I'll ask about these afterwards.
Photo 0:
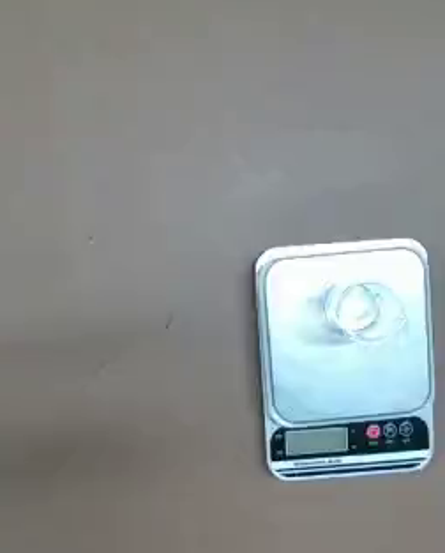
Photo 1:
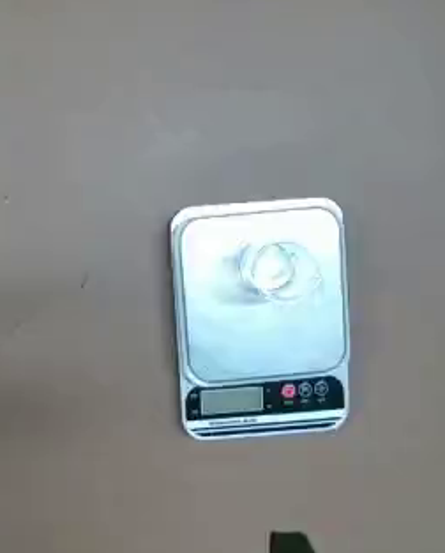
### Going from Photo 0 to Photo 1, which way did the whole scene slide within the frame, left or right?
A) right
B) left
B) left

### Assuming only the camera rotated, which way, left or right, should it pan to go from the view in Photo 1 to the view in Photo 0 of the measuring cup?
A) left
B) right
A) left

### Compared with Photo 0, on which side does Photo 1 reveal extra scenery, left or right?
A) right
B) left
A) right

